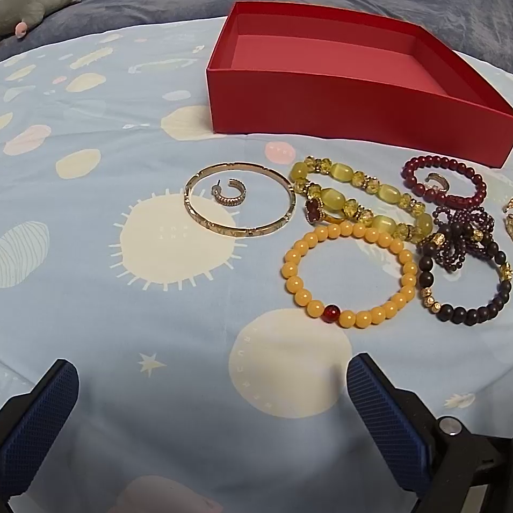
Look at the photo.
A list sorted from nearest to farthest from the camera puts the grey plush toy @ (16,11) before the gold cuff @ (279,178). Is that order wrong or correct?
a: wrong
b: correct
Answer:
a
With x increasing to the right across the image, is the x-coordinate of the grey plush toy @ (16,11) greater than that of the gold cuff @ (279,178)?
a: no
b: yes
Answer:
a
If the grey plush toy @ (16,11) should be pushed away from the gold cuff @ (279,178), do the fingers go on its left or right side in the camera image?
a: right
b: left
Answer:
a
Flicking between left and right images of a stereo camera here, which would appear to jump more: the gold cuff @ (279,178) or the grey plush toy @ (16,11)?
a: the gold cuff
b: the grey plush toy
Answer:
a
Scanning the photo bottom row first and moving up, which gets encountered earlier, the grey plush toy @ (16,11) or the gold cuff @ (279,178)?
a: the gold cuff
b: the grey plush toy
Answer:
a
